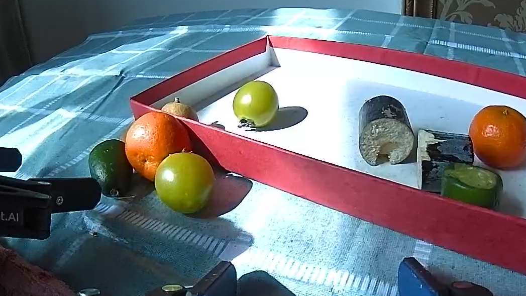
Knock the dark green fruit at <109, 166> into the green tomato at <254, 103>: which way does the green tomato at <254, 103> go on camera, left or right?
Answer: Right
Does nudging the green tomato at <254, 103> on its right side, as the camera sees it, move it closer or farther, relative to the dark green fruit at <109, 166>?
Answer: Closer
